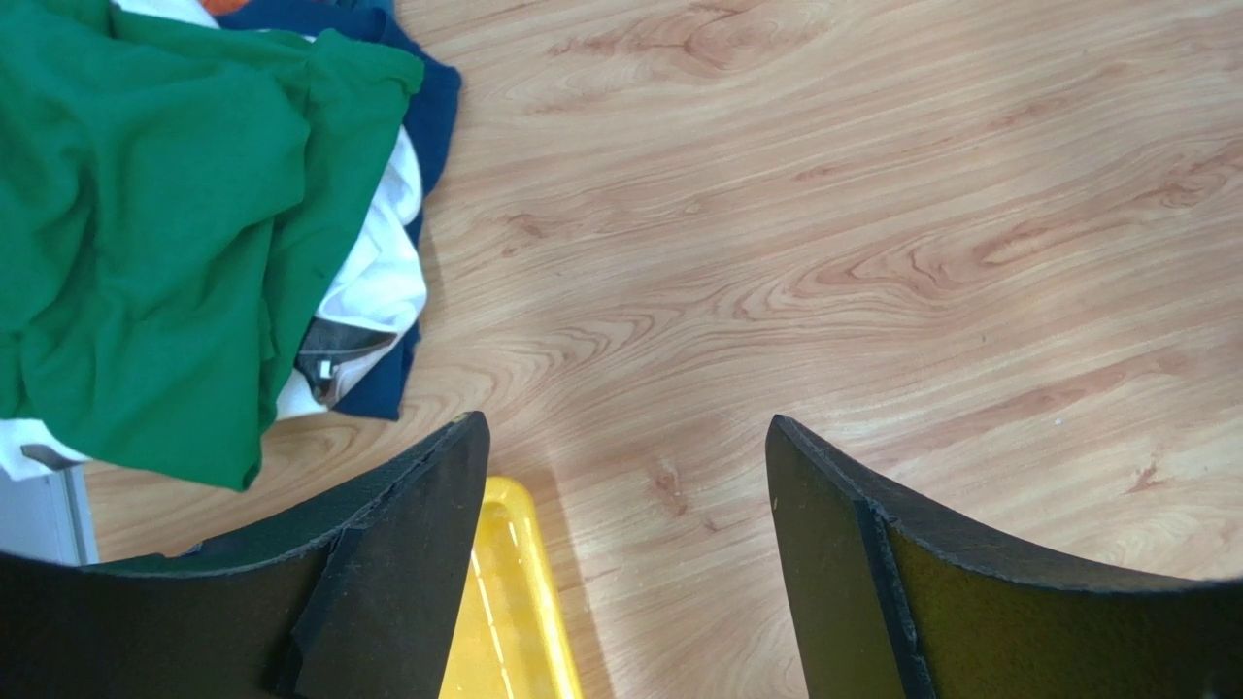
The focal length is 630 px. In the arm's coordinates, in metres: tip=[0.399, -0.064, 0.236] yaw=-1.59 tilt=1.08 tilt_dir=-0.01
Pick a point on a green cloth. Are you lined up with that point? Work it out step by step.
Green cloth: at (196, 139)
Where the gripper would land, going straight down: (632, 467)
Error right in the image ≈ -0.171 m
Error up in the image ≈ 0.119 m
Image right, in the arm's axes = (cos(yaw), sin(yaw)) = (cos(-1.59), sin(-1.59)) = (-0.019, -1.000)
Image up, in the arm's axes = (-sin(yaw), cos(yaw)) = (1.000, -0.019)
Move = error right * image right + error up * image up = -0.171 * (-0.019, -1.000) + 0.119 * (1.000, -0.019) = (0.122, 0.169) m
Goal = tip + move = (0.399, -0.064) + (0.122, 0.169) = (0.521, 0.105) m
Length of the move = sqrt(0.122^2 + 0.169^2) = 0.208 m
Lined up (within 0.02 m)? 0.208 >= 0.02, so no
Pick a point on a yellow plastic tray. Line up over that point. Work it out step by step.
Yellow plastic tray: at (511, 661)
Where the gripper would land, going straight down: (632, 467)
Error right in the image ≈ -0.066 m
Error up in the image ≈ -0.107 m
Image right, in the arm's axes = (cos(yaw), sin(yaw)) = (cos(-1.59), sin(-1.59)) = (-0.019, -1.000)
Image up, in the arm's axes = (-sin(yaw), cos(yaw)) = (1.000, -0.019)
Move = error right * image right + error up * image up = -0.066 * (-0.019, -1.000) + (-0.107) * (1.000, -0.019) = (-0.106, 0.068) m
Goal = tip + move = (0.399, -0.064) + (-0.106, 0.068) = (0.293, 0.004) m
Length of the move = sqrt((-0.106)^2 + 0.068^2) = 0.126 m
Lined up already (within 0.02 m)? 0.126 >= 0.02, so no
